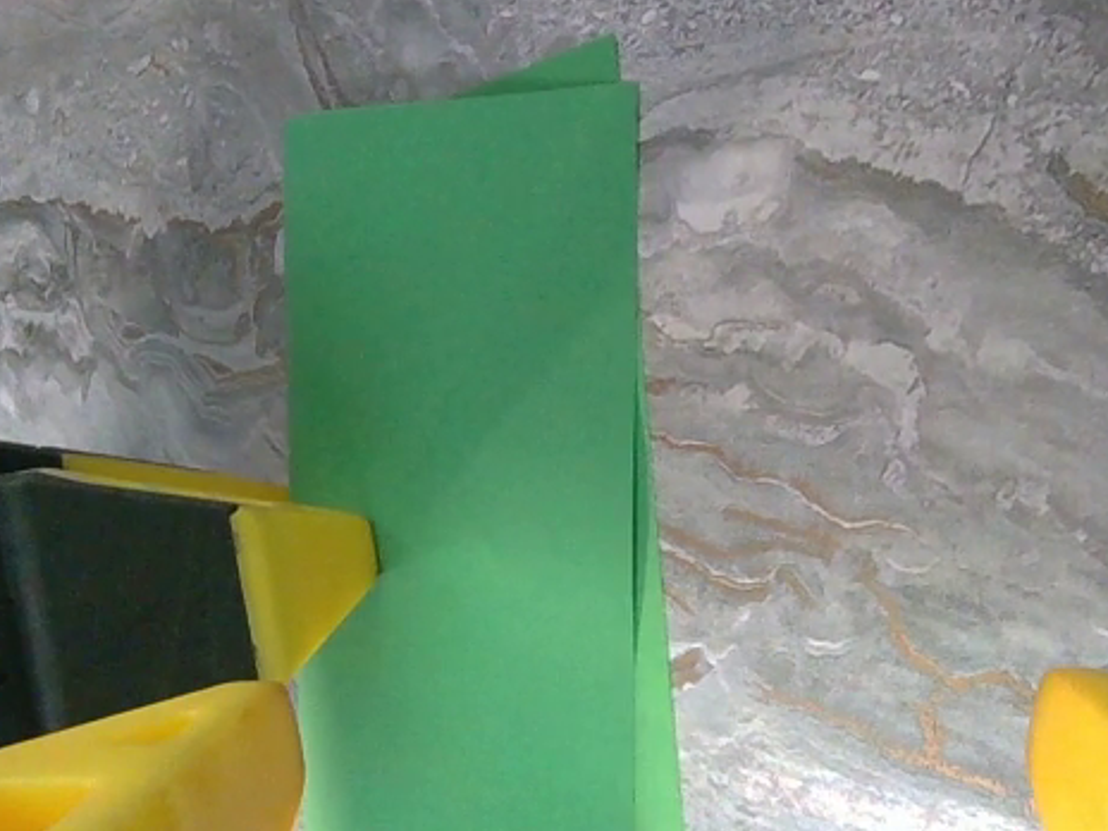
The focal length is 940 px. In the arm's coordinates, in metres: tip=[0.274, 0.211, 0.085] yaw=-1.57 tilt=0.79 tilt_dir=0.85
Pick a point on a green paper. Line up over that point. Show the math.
Green paper: pixel (485, 760)
Where the gripper would land: (926, 602)
Offset right in the picture ~ -0.092 m
Offset up in the picture ~ -0.041 m
Picture right, in the arm's axes = (cos(yaw), sin(yaw)) = (cos(-1.57), sin(-1.57)) = (0.001, -1.000)
Picture up, in the arm's axes = (-sin(yaw), cos(yaw)) = (1.000, 0.001)
Move = offset right * picture right + offset up * picture up = -0.092 * (0.001, -1.000) + (-0.041) * (1.000, 0.001) = (-0.041, 0.092) m
New position = tip + move = (0.274, 0.211) + (-0.041, 0.092) = (0.233, 0.303) m
Length of the move = sqrt((-0.041)**2 + 0.092**2) = 0.101 m
Lined up to begin with (within 0.02 m)? 0.101 >= 0.02, so no
